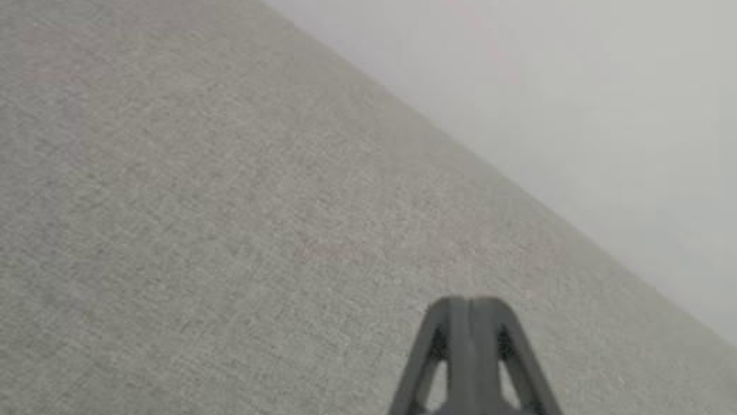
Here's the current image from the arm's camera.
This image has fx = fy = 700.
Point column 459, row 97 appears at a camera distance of 63.8 centimetres.
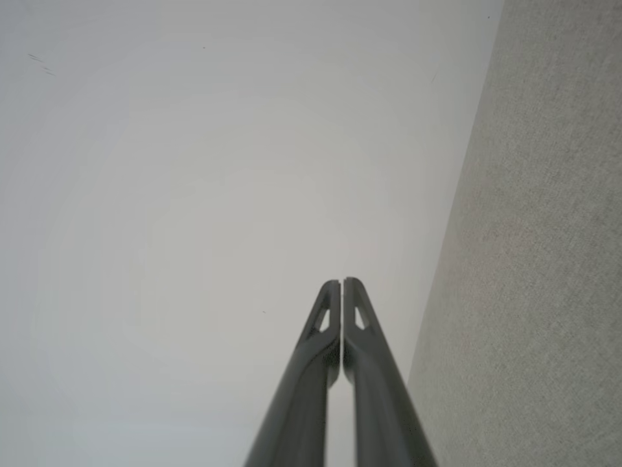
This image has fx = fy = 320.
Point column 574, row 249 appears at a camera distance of 16.5 centimetres.
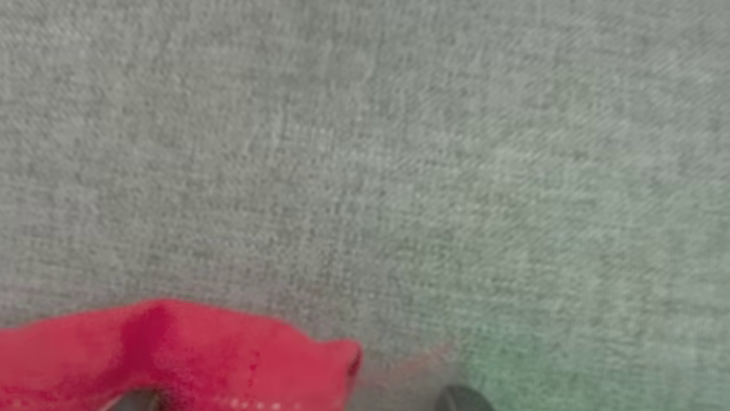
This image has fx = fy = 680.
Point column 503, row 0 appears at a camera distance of 11.9 centimetres.
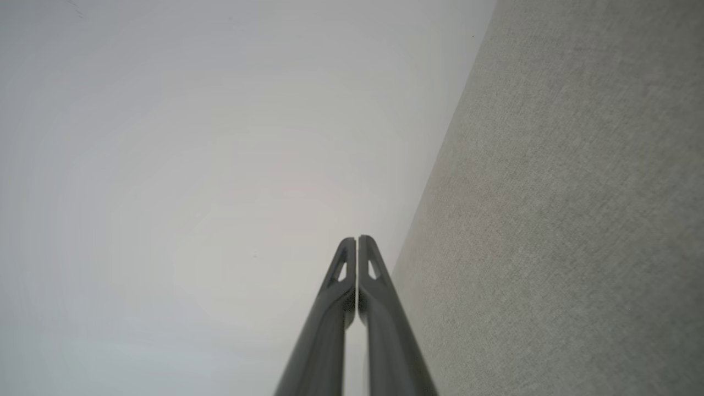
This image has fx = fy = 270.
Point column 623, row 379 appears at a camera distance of 11.7 centimetres.
